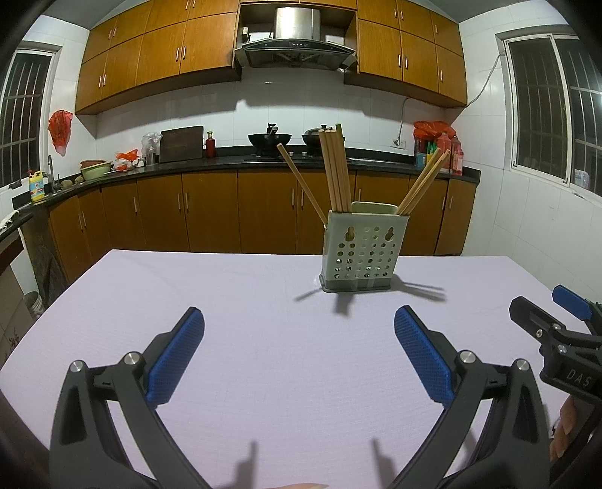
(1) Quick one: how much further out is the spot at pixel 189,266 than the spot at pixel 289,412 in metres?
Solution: Roughly 0.25 m.
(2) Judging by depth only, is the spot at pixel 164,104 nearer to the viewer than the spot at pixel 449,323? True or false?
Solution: False.
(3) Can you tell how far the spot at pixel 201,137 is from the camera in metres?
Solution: Roughly 1.67 m.
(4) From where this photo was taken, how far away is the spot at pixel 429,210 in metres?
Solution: Roughly 1.57 m.
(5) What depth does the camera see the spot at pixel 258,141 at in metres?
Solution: Roughly 1.48 m.
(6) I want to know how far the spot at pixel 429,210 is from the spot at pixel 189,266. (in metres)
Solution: Roughly 1.70 m.
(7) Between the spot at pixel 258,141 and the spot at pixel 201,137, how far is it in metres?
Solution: Roughly 0.60 m.
